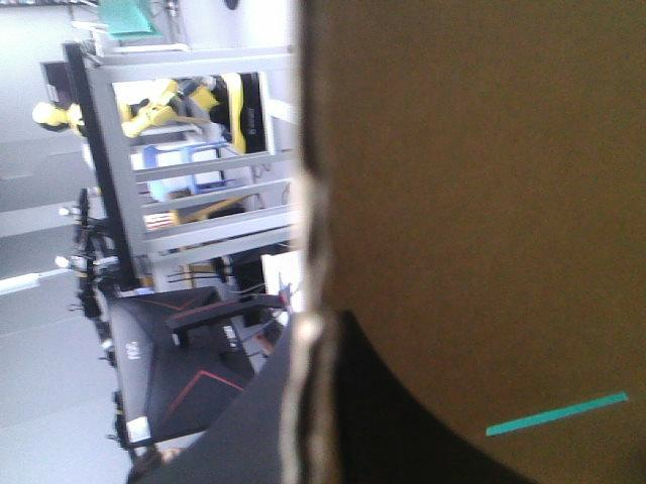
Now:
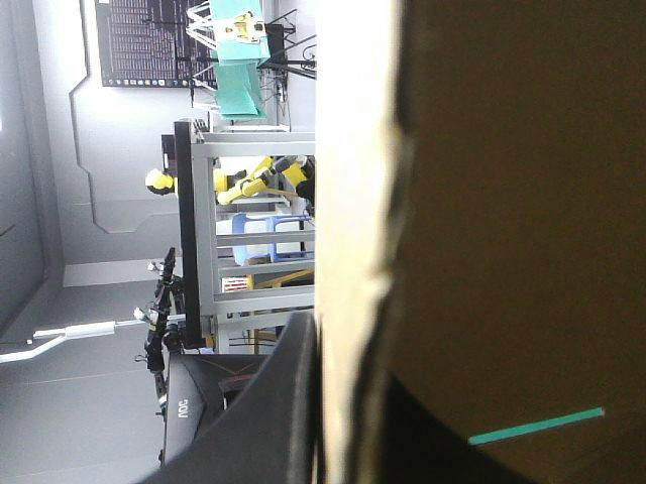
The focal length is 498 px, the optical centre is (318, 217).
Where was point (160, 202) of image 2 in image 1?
[57, 140]
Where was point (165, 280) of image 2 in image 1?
[83, 224]
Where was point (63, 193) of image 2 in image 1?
out of view
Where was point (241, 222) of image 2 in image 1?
[153, 155]
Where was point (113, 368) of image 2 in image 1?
[40, 321]
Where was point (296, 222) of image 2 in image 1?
[212, 150]
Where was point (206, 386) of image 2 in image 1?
[152, 326]
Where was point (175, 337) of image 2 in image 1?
[108, 281]
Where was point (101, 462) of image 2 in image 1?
[48, 413]
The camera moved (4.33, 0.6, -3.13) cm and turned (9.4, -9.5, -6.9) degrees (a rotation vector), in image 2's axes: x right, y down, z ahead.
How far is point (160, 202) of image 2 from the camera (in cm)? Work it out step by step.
Same point in image 1: (57, 140)
Lens distortion: small
Without the rotation = (57, 140) rotated by (-9.4, 9.5, 6.9) degrees = (163, 201)
Shift in x = 163 - 160 = 3 px, too small to triangulate
Depth ~ 463.8 cm
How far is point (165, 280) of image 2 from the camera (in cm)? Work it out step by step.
Same point in image 1: (83, 224)
Lens distortion: small
Without the rotation = (83, 224) rotated by (-9.4, 9.5, 6.9) degrees = (171, 281)
Shift in x = 171 - 165 = 6 px, too small to triangulate
Depth ~ 202.8 cm
